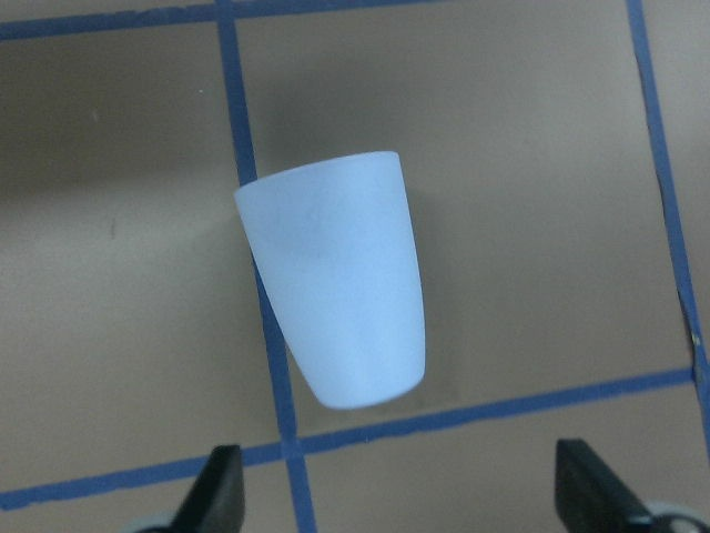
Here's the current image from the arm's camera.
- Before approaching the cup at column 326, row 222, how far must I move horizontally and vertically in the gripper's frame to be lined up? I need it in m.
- It's 0.025 metres left and 0.071 metres up.
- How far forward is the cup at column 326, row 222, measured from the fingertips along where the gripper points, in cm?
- I'd say 5.9 centimetres.
